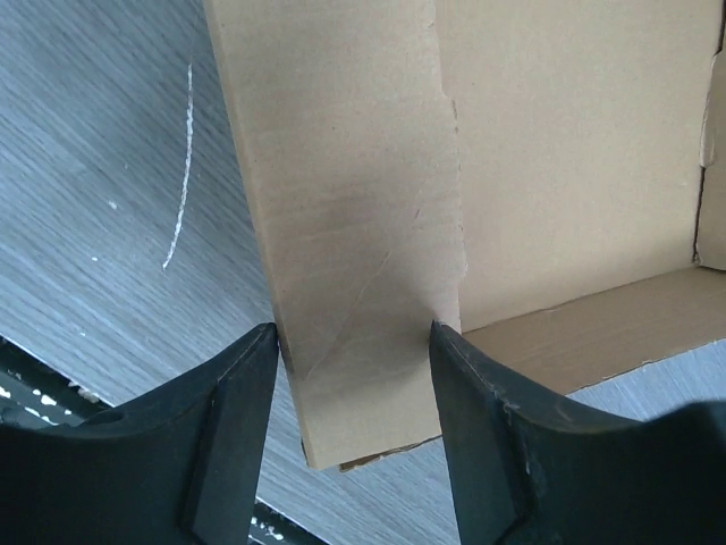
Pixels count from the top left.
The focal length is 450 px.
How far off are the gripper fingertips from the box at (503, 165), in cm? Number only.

12.2

